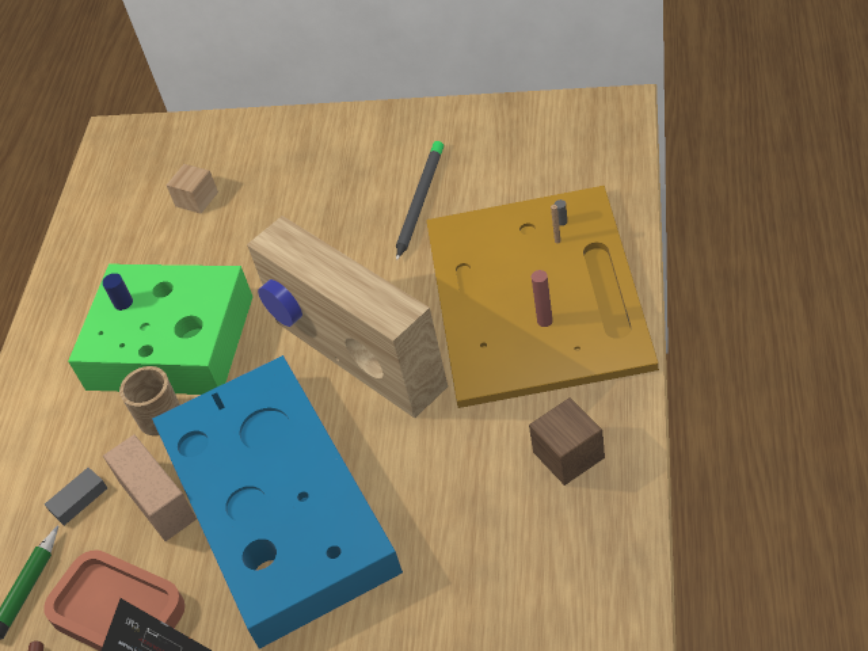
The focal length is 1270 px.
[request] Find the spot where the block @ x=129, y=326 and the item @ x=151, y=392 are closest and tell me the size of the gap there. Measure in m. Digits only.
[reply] 0.004
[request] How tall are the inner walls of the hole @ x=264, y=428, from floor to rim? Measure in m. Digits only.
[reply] 0.004
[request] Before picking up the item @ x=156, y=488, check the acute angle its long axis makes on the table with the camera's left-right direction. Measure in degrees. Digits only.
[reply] 52
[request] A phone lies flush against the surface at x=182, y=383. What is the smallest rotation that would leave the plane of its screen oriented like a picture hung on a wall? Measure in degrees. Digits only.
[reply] 0
